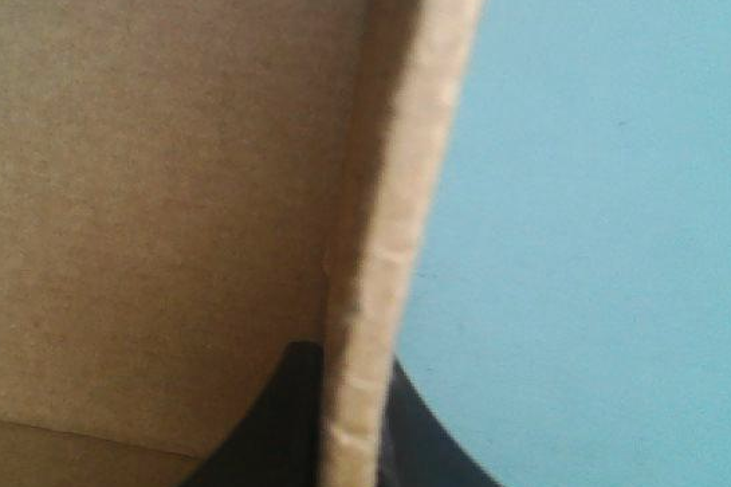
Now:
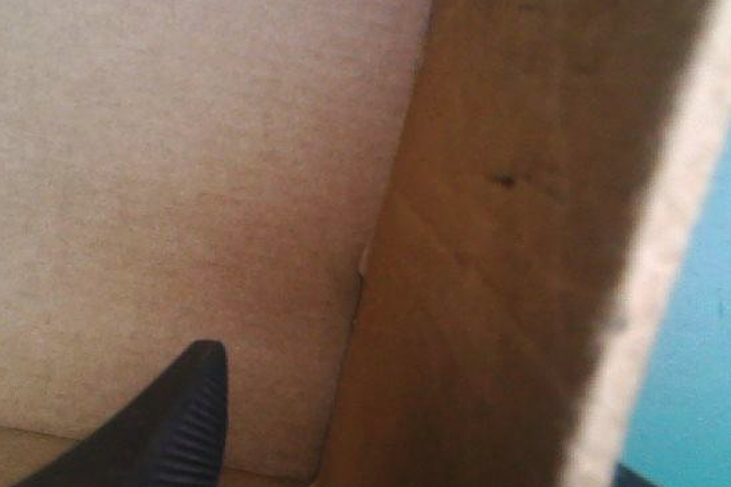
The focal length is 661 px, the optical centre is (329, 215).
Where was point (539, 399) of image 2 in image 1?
on the gripper
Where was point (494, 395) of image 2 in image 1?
on the gripper
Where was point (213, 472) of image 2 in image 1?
on the gripper
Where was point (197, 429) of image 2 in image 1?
on the gripper
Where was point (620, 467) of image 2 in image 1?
on the gripper
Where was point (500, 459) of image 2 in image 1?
on the gripper
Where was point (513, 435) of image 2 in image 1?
on the gripper
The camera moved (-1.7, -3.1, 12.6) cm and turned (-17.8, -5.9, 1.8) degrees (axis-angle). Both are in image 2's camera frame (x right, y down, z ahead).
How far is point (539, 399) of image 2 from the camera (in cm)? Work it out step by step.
Same point in image 1: it moves with the camera, so can't triangulate
Depth ≈ 6.6 cm
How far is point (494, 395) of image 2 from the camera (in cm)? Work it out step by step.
Same point in image 1: it moves with the camera, so can't triangulate
Depth ≈ 7.5 cm
